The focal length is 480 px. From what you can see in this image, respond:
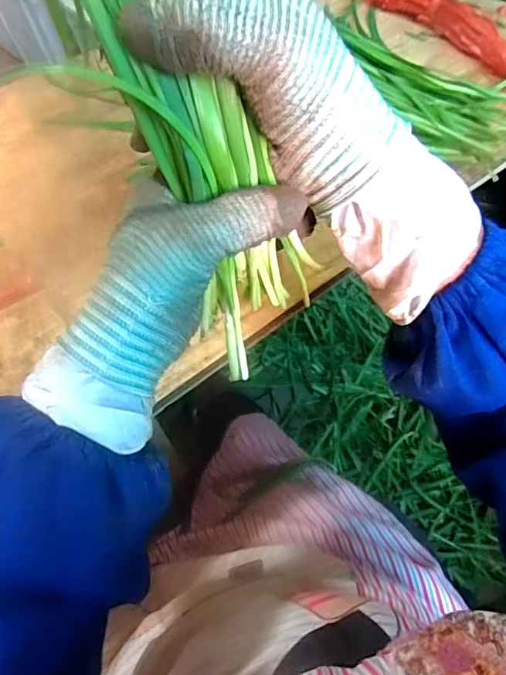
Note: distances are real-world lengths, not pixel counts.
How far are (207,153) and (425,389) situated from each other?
15.1cm

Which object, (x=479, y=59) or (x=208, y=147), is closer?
(x=208, y=147)

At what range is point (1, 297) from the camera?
0.423 metres

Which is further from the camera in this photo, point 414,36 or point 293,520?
point 414,36

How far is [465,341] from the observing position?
0.223m

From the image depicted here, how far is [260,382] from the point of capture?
1059mm

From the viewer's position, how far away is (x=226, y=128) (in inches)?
8.56

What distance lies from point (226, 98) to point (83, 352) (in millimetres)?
126

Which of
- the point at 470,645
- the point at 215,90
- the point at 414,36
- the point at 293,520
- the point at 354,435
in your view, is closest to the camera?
the point at 215,90

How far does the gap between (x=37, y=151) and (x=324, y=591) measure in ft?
1.661

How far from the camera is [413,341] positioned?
24.9 centimetres

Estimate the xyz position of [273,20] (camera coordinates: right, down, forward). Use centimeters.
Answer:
(0.8, -11.8, 18.6)

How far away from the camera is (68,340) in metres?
0.223

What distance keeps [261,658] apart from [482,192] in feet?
4.453

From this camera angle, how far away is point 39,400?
21.5 cm

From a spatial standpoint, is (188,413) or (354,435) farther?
(354,435)

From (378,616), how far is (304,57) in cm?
32.1

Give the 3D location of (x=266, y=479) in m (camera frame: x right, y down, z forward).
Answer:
(0.016, 0.162, 0.543)

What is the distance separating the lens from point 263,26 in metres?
0.184

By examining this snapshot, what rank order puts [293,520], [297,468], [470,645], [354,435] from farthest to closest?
[354,435]
[297,468]
[293,520]
[470,645]

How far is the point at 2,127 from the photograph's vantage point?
55.8 cm

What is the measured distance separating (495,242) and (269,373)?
0.859 metres

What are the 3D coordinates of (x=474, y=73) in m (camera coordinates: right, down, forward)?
(0.264, -0.313, 0.578)
